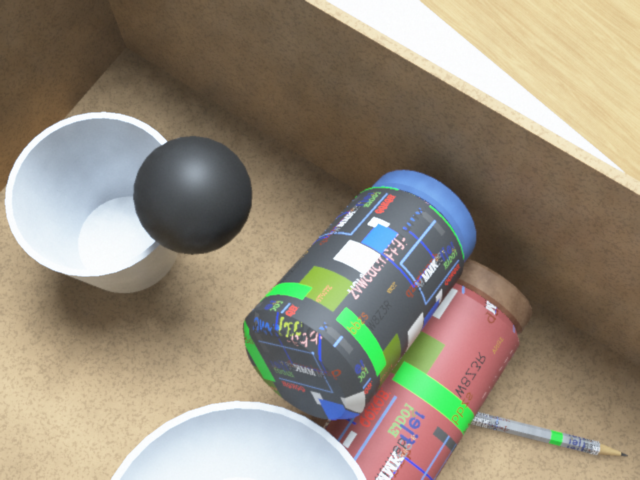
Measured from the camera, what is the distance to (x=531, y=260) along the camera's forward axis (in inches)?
17.65

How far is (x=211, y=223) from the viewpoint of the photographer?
374mm

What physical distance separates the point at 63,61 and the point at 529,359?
328 mm

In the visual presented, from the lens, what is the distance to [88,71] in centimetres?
52.1

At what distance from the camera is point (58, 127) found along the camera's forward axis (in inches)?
17.13

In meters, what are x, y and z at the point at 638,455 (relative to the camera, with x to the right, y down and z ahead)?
(0.180, 0.122, 0.464)

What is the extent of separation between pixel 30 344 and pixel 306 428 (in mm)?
190

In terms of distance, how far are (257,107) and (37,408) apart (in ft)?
0.711

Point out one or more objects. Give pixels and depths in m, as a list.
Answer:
- ball (192,195): 0.368 m
- jar (438,381): 0.406 m

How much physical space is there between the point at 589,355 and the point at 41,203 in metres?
0.325

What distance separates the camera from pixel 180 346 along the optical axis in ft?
1.577

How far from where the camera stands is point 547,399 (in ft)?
1.554

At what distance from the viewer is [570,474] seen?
0.460 meters

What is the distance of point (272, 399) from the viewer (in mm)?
471

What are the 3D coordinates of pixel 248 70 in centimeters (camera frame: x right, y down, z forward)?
(-4.0, -9.5, 46.1)

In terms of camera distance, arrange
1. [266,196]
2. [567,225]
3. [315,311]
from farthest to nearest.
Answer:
[266,196] → [567,225] → [315,311]

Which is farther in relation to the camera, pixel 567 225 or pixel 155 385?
pixel 155 385

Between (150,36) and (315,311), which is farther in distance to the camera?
(150,36)
